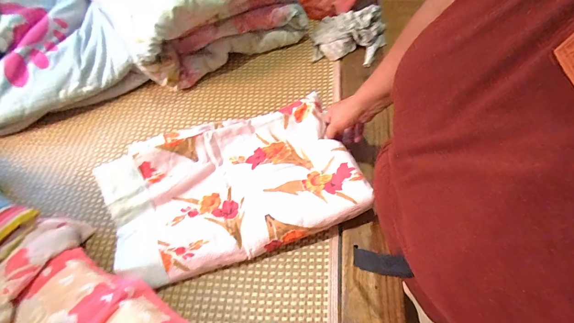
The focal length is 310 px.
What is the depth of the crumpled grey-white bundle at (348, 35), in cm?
82.3
